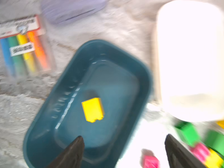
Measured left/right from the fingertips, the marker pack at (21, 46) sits 9.1 in to the left.
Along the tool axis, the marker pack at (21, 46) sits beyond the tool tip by 6.8 in.
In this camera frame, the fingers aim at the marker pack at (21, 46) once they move up.
